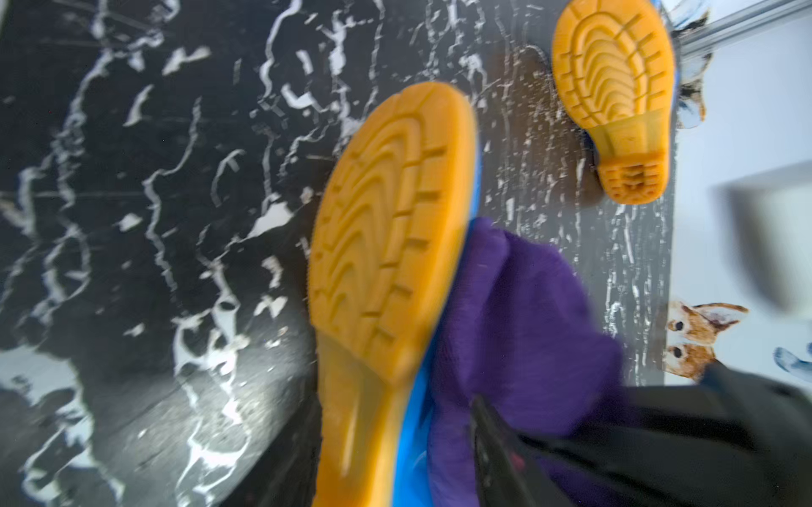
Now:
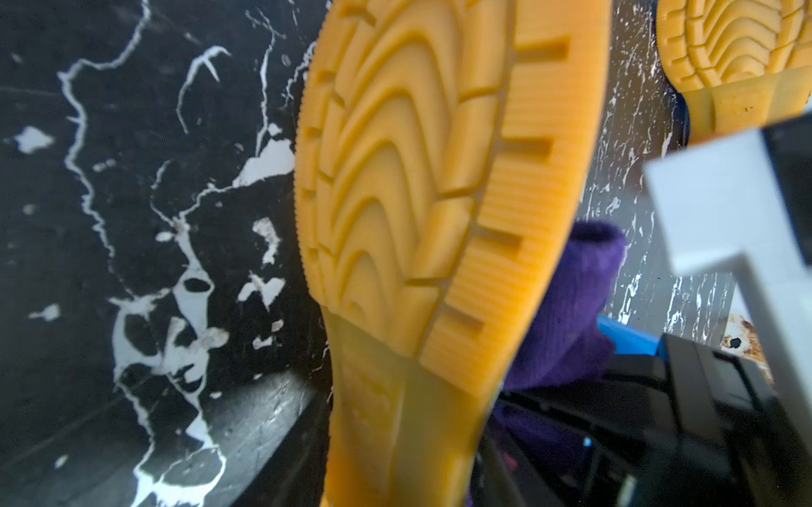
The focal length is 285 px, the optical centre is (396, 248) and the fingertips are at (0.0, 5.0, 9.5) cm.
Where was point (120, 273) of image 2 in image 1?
[179, 302]
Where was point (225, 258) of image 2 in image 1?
[245, 286]
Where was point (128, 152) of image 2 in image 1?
[184, 222]
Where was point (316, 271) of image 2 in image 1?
[317, 305]
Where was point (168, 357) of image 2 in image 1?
[209, 357]
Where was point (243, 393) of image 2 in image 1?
[260, 382]
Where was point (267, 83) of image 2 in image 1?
[268, 168]
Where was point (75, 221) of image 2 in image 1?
[152, 270]
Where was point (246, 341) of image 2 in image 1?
[261, 344]
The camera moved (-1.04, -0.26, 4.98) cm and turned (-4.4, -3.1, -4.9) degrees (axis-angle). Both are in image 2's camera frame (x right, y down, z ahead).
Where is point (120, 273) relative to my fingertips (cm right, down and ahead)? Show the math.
In image 1: (179, 302)
Lens distortion: small
With the camera's turn undone = (179, 302) rotated by (4.4, 3.1, 4.9) degrees = (201, 261)
Parallax in x = 201 - 120 = 81 px
Pixels from centre = 201 - 396 = -195 px
Depth = (focal length * move right - pixels from centre * move ahead) / parallax = (285 * (-1.04) - (-195) * 4.98) / 81 = (-296.4 - (-971.1)) / 81 = 674.7 / 81 = 8.3 cm
Right of the camera = (x - centre x) * depth / focal length = (120 - 396) * 8.3 / 285 = -8.0 cm
Down from the camera = (y - centre y) * depth / focal length = (273 - 248) * 8.3 / 285 = 0.7 cm
From the fingertips = (right, down, depth) - fingertips = (-8.0, 0.7, 8.3) - (0.0, 5.0, 9.5) = (-8.0, -4.3, -1.2) cm
Between the fingers? no
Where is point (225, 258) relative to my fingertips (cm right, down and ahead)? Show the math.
In image 1: (245, 286)
Lens distortion: small
With the camera's turn undone = (245, 286) rotated by (4.4, 3.1, 4.9) degrees = (263, 251)
Parallax in x = 263 - 225 = 38 px
Pixels from centre = 263 - 396 = -133 px
Depth = (focal length * move right - pixels from centre * move ahead) / parallax = (285 * (-1.04) - (-133) * 4.98) / 38 = (-296.4 - (-662.34)) / 38 = 365.94 / 38 = 9.6 cm
Right of the camera = (x - centre x) * depth / focal length = (225 - 396) * 9.6 / 285 = -5.8 cm
Down from the camera = (y - centre y) * depth / focal length = (258 - 248) * 9.6 / 285 = 0.3 cm
From the fingertips = (right, down, depth) - fingertips = (-5.8, 0.3, 9.6) - (0.0, 5.0, 9.5) = (-5.8, -4.7, 0.1) cm
Between the fingers? no
